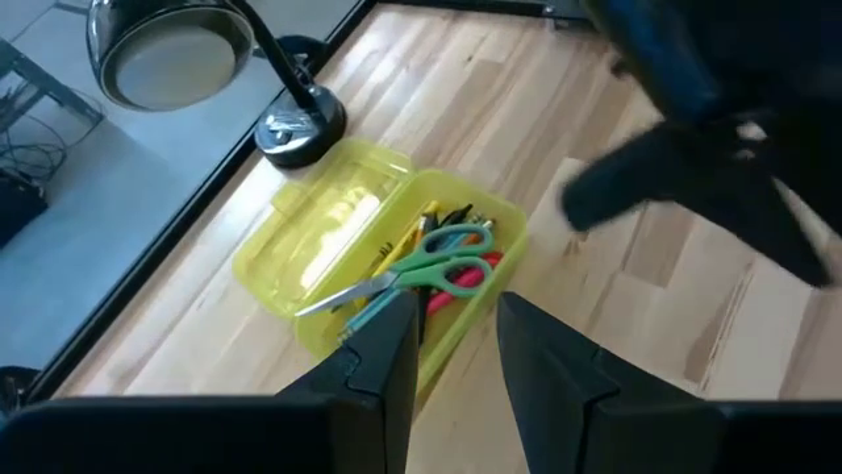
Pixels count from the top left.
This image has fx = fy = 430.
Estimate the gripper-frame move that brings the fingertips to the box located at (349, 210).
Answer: It's 100 millimeters to the left, 83 millimeters down and 390 millimeters forward in the gripper's frame.
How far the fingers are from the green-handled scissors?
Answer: I estimate 290 millimeters.
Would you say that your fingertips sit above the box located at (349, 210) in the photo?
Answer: No.
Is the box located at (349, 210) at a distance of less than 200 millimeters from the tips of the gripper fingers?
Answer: no
